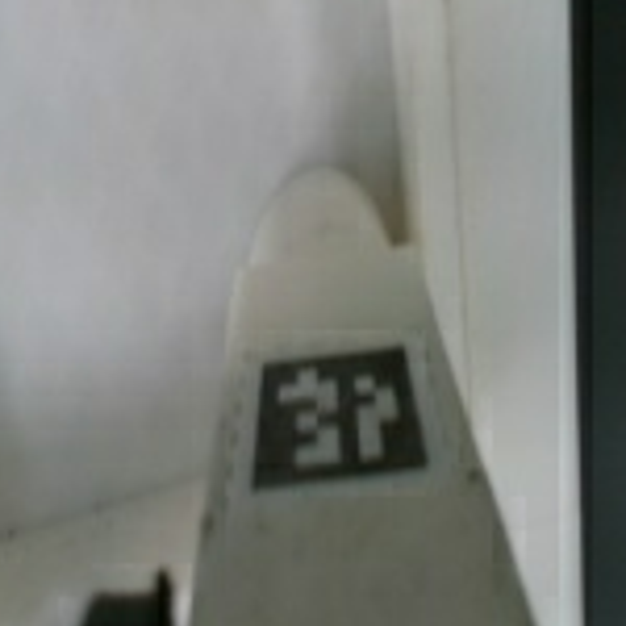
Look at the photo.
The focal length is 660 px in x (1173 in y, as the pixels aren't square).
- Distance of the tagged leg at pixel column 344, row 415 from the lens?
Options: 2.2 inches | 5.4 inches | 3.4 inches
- 3.4 inches
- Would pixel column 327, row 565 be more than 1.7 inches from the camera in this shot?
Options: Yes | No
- Yes
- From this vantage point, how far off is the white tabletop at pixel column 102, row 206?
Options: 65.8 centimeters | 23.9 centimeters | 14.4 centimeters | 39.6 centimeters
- 14.4 centimeters
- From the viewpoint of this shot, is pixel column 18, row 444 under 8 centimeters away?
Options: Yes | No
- No
